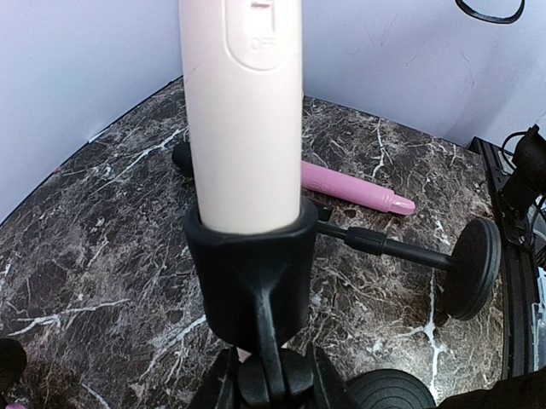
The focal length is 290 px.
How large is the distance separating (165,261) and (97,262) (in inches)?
3.46

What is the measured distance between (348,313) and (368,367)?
6.1 cm

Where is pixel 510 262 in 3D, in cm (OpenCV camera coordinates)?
(35.7, 8.3, 31.7)

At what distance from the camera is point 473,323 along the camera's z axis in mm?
263

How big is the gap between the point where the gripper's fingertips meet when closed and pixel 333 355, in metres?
0.192

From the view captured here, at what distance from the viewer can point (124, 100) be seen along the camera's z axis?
552 mm

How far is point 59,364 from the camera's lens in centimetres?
21.8

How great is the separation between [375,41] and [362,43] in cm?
3.0

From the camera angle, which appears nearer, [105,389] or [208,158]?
[208,158]

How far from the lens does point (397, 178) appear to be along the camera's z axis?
42.5cm

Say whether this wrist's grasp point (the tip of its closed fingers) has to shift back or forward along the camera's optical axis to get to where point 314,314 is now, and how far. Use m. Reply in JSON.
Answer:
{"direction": "forward", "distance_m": 0.187}

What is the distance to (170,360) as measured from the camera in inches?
9.44

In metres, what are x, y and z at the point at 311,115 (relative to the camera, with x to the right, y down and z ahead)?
(0.088, -0.173, 0.537)

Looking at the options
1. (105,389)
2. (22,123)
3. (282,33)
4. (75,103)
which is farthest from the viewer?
(75,103)

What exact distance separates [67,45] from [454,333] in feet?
2.285

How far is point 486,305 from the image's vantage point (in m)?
0.277

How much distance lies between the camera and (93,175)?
0.405 m

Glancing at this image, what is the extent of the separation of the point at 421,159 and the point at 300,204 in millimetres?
462

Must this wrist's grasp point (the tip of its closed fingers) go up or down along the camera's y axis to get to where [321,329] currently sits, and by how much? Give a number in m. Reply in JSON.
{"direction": "down", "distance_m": 0.068}

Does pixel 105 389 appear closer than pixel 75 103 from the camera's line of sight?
Yes

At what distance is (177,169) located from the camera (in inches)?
16.48

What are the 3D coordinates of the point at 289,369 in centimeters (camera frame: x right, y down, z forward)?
(0.7, 4.6, 7.4)

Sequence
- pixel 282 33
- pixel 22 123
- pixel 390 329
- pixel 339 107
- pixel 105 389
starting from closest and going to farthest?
pixel 282 33 → pixel 105 389 → pixel 390 329 → pixel 22 123 → pixel 339 107

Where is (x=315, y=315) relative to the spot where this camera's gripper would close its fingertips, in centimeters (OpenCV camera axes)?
(4.7, 5.7, 18.6)

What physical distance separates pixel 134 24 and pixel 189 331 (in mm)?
579

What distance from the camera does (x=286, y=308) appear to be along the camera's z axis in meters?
0.085

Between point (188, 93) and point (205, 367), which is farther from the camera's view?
point (205, 367)
